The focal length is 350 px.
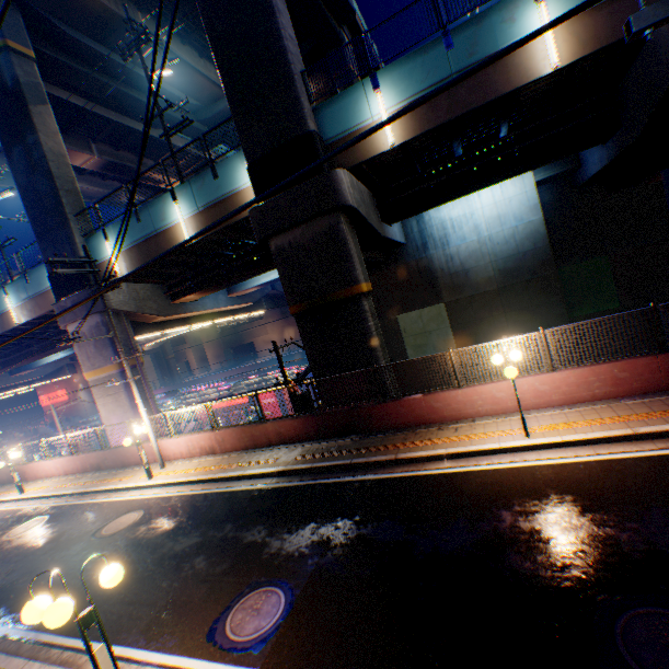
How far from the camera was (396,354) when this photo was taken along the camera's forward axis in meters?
22.8

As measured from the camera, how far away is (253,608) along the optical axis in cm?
621

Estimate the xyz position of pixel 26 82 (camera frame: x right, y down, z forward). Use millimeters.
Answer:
(-15662, -12807, 18174)

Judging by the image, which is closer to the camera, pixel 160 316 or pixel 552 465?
pixel 552 465

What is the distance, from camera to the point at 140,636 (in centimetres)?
635

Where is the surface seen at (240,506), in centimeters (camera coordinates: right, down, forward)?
(-274, 501, 1016)

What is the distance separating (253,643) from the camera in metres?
5.49

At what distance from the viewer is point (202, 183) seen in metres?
15.6

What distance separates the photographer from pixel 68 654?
6.45 meters

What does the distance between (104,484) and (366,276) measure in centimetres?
1468

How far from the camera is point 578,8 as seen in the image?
1.84 m

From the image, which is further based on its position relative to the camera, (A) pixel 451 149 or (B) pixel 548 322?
(B) pixel 548 322

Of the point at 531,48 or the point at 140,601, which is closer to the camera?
the point at 140,601

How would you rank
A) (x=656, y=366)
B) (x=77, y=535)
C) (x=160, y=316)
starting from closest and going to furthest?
1. (x=656, y=366)
2. (x=77, y=535)
3. (x=160, y=316)

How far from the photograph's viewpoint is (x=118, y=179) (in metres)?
38.2

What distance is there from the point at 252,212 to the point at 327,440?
9.30 meters

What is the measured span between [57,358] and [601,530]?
44.8 metres

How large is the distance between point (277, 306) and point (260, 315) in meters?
31.7

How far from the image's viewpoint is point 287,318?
6282cm

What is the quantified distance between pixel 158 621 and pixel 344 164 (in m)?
14.0

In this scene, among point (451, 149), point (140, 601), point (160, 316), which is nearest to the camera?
point (140, 601)

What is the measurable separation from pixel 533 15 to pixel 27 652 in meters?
19.9

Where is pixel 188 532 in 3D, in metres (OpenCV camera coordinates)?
(-3.98, 5.43, 9.56)
